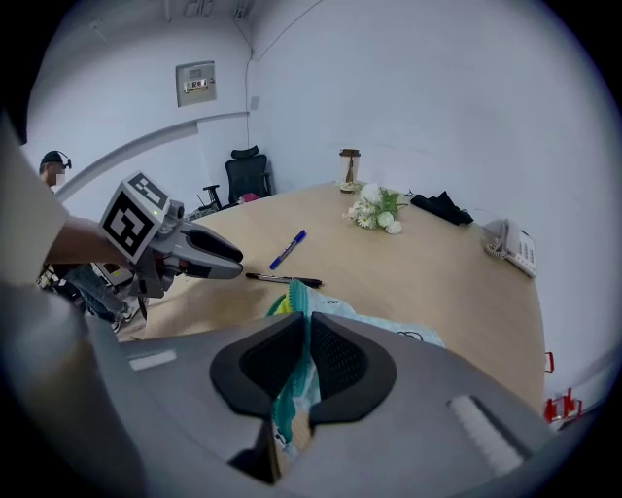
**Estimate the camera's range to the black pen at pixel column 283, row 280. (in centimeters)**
About 25.6 cm

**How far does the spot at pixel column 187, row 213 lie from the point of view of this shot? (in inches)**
About 69.0 in

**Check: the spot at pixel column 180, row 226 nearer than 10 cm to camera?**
Nope

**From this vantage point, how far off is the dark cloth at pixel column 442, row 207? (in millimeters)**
About 449 mm

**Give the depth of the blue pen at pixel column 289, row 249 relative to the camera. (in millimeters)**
About 328 mm

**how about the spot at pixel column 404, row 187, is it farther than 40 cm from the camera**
Yep

